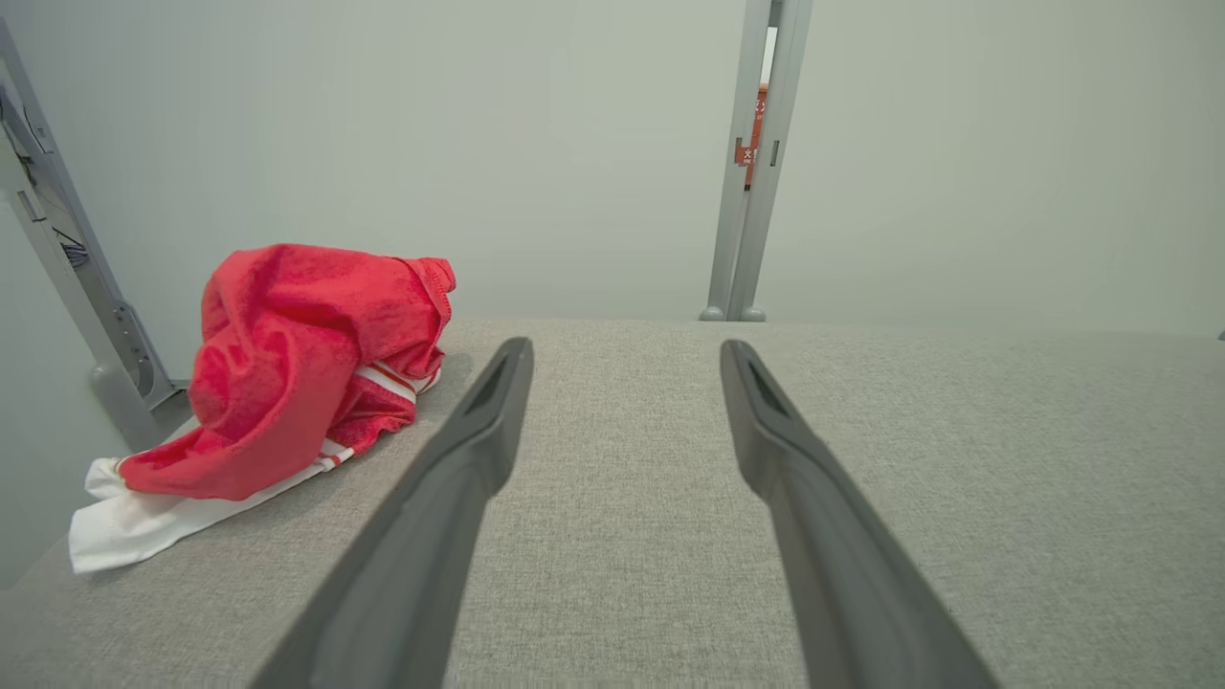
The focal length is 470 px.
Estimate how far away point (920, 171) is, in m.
0.660
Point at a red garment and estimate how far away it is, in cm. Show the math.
Position in the image: (317, 312)
Endpoints: (275, 483), (299, 245)
Apparent size = sqrt((299 - 275)^2 + (483 - 245)^2) = 239 px
Real size ≈ 13.1 cm
Distance from the camera = focal length * real size / apparent size = 470 * 13.1 / 239 = 25.8 cm
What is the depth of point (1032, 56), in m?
0.588
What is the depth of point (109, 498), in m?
0.245
